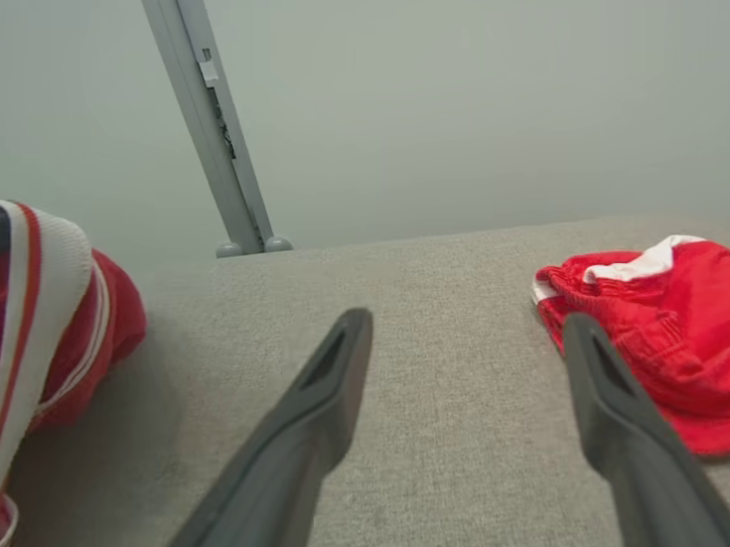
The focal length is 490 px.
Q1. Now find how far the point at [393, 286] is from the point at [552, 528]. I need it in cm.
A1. 21 cm

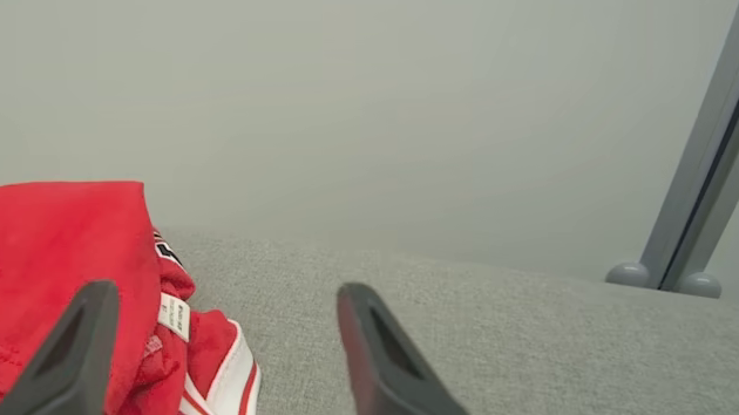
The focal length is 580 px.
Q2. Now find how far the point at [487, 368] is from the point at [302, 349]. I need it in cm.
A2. 9 cm

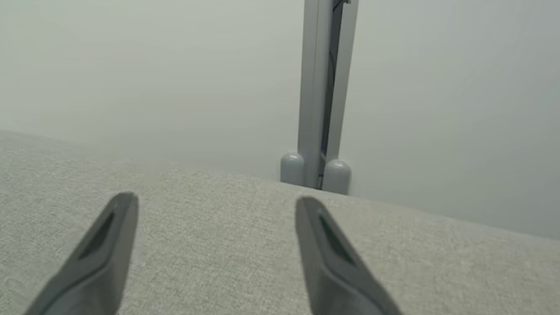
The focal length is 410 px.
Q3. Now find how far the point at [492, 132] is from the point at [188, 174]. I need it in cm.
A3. 39 cm

